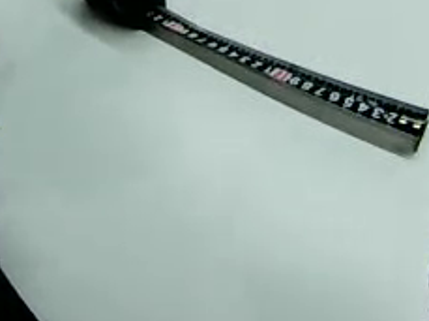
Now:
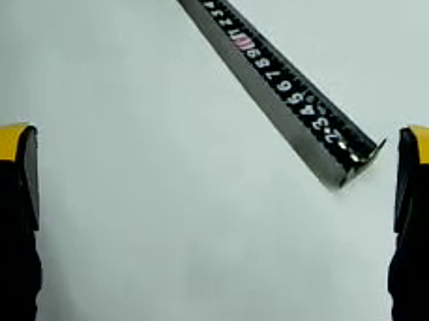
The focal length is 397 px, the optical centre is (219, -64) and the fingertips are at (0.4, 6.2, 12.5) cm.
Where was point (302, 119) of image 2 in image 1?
[363, 114]
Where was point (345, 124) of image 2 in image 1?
[397, 105]
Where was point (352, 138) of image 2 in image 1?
[408, 113]
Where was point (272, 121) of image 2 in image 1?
[333, 125]
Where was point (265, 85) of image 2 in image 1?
[318, 102]
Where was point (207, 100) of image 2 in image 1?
[260, 135]
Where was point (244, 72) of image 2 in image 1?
[294, 99]
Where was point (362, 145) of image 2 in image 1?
[418, 114]
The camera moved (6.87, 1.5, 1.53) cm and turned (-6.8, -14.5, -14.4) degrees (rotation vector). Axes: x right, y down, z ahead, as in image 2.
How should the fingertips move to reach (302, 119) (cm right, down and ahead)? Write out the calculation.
Same point in image 1: (363, 114)
Lens distortion: noticeable, but triangulation still works here
With the camera's turn undone = (363, 114) rotated by (6.8, 14.5, 14.4) degrees = (429, 122)
Shift in x = 429 - 302 = 127 px
Pixels from centre = 429 - 219 = 210 px
Depth = (focal length × move right - pixels from centre × move ahead) / shift = (397 × 6.87 - 210 × 1.53) / 127 = (2727.39 - 321.3) / 127 = 2406.09 / 127 = 18.9 cm
Right of the camera ≈ 4.3 cm
Down from the camera ≈ 9.5 cm
Offset = (right, down, depth) - fingertips = (4.3, 9.5, 18.9) - (0.4, 6.2, 12.5) = (3.9, 3.3, 6.4) cm
Between the fingers? no
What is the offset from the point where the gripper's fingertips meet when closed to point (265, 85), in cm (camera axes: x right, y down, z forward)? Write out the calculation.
Same point in image 1: (318, 102)
Lens distortion: noticeable, but triangulation still works here
With the camera's turn undone = (318, 102) rotated by (6.8, 14.5, 14.4) degrees = (383, 93)
Shift in x = 383 - 265 = 118 px
Pixels from centre = 383 - 219 = 164 px
Depth = (focal length × move right - pixels from centre × move ahead) / shift = (397 × 6.87 - 164 × 1.53) / 118 = (2727.39 - 250.92) / 118 = 2476.47 / 118 = 21.0 cm
Right of the camera ≈ 2.5 cm
Down from the camera ≈ 8.3 cm
Offset = (right, down, depth) - fingertips = (2.5, 8.3, 21.0) - (0.4, 6.2, 12.5) = (2.1, 2.1, 8.5) cm
Between the fingers? no
